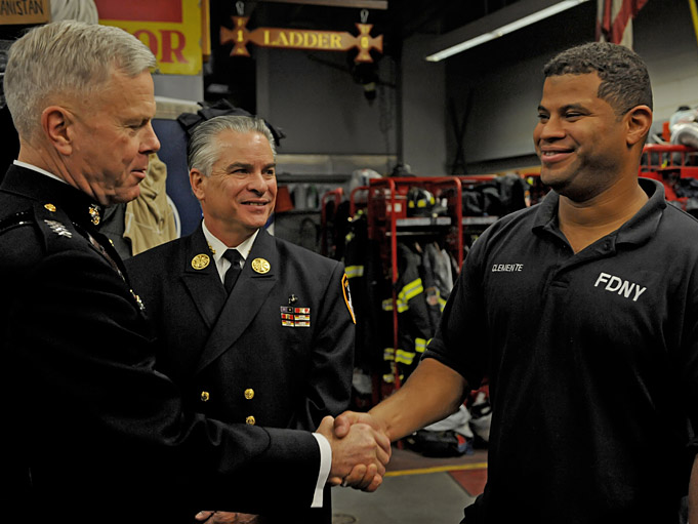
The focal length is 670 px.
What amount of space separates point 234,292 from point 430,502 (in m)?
3.04

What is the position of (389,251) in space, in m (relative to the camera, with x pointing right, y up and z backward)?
(0.35, 0.09, -5.83)

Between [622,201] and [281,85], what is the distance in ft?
45.9

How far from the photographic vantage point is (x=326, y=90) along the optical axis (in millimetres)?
15356

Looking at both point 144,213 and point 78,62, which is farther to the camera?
point 144,213

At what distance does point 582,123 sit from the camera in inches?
65.4

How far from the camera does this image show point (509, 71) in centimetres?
1421

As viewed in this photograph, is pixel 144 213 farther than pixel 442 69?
No

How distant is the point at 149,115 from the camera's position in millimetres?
1506

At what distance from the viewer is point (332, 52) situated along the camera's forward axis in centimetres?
1532

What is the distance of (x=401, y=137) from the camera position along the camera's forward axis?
15814 millimetres

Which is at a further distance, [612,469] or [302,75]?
[302,75]

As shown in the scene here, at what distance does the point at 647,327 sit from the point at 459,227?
4.41 metres

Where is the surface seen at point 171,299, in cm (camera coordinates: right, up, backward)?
(-57, -12, -215)

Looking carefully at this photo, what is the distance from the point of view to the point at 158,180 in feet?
12.6

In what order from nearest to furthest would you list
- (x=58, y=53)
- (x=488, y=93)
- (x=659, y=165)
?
(x=58, y=53) → (x=659, y=165) → (x=488, y=93)

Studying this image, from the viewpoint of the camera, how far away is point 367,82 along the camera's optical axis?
14.8 metres

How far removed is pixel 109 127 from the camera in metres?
1.43

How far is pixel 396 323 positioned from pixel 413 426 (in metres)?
3.71

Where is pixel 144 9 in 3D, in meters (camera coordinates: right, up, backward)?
(-1.28, 1.58, -4.21)

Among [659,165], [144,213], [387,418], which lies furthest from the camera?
[659,165]

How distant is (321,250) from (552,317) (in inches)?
255

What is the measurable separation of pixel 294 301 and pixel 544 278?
847 mm
